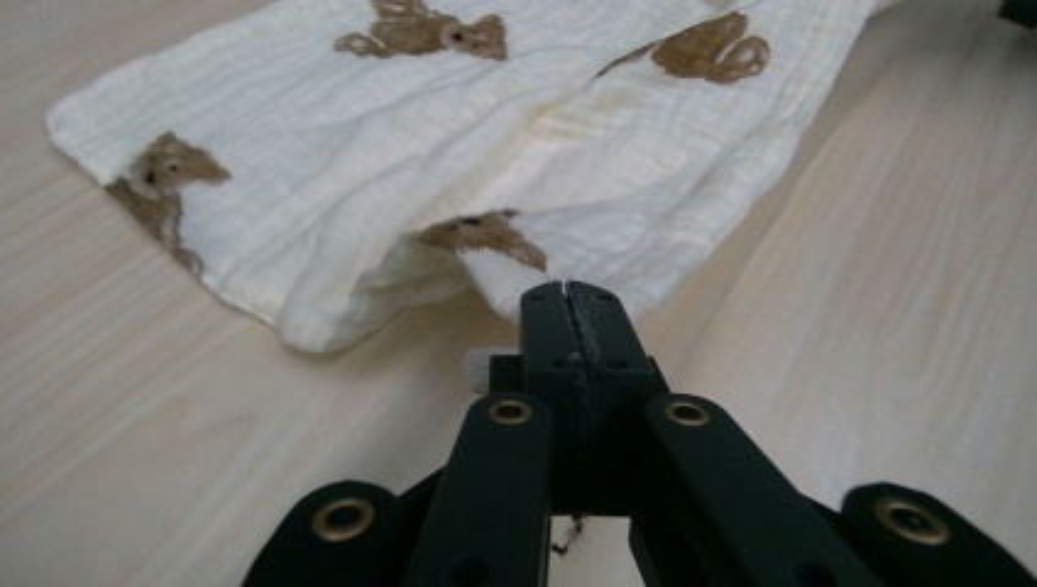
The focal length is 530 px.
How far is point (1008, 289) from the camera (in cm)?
20.7
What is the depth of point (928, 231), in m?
0.220
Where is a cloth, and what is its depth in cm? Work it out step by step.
Pixel: (368, 155)
Edge pixels: (94, 176), (776, 176)
Apparent span = 776 − 94 = 682 px
Actual span ≈ 26.4 cm
Depth = focal length × actual span / apparent span = 530 × 26.4 / 682 = 20.5 cm
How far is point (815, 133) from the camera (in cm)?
24.4
